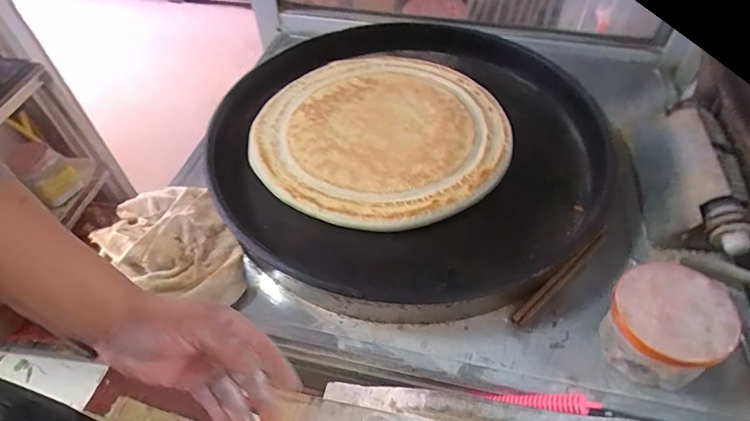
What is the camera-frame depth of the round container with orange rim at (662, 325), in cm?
41.4
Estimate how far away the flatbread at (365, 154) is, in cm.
63.8
